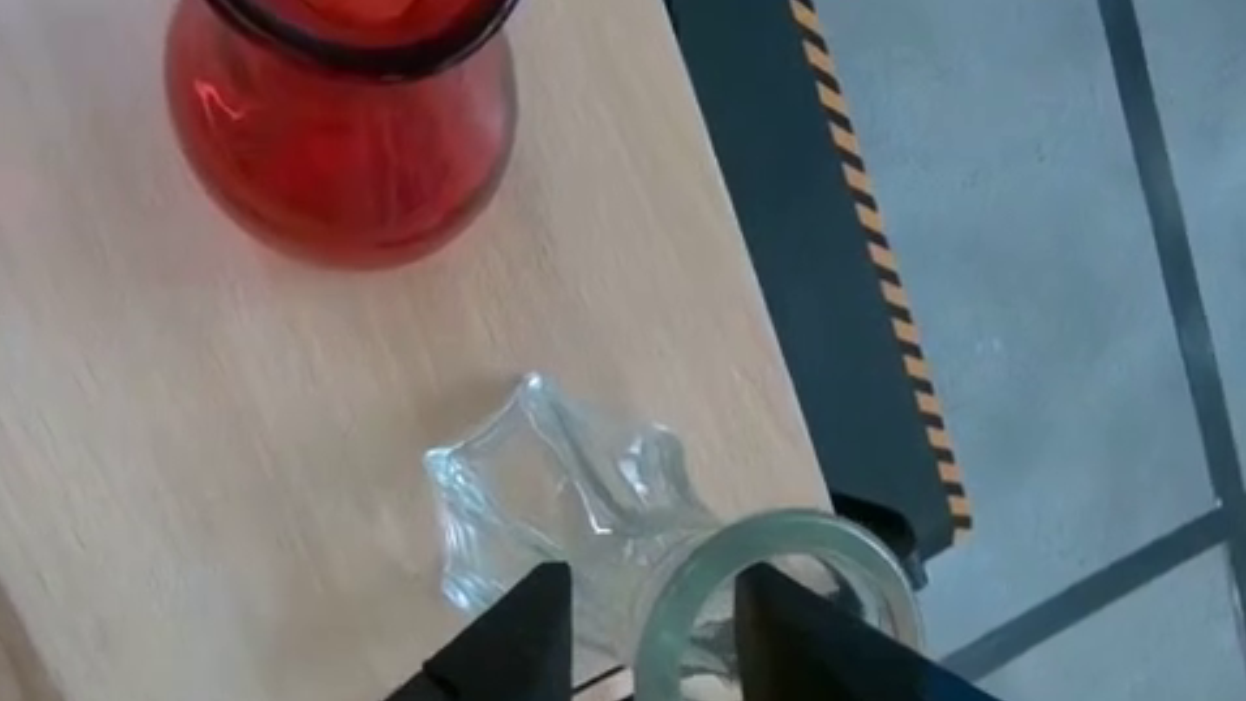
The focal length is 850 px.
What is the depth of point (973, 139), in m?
1.390
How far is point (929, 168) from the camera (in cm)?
137.3
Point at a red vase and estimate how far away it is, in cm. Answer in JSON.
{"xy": [340, 76], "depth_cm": 10.1}
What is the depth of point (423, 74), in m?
0.104
